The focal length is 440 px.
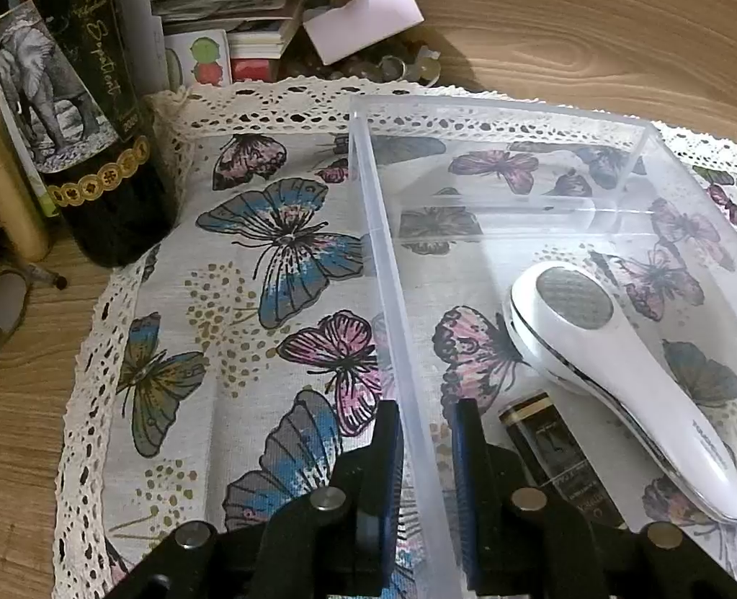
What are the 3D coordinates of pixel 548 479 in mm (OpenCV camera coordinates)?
(65, 67, 144)

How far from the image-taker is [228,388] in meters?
0.175

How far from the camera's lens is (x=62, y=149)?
0.163 meters

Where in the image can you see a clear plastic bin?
(573, 124)

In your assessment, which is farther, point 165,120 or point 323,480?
point 165,120

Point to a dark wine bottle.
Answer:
[69,73]

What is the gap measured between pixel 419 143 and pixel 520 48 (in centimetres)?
21.7

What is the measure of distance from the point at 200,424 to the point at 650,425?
0.176 metres

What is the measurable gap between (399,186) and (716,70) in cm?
39.5

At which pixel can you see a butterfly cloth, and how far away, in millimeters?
(256, 282), 208 millimeters

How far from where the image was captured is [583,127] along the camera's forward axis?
0.191 m

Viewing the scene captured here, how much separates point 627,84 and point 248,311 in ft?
1.297

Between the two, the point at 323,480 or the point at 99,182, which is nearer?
the point at 323,480

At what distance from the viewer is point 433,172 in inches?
8.57

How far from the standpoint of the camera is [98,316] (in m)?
0.205

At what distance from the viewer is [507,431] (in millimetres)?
159

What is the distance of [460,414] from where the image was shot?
0.355 ft

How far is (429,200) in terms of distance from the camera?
0.763ft

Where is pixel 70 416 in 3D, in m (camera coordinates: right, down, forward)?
(-0.140, 0.052, 0.167)

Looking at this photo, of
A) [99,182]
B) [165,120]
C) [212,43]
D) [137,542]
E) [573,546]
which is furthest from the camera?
[165,120]

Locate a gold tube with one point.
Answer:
(8, 196)
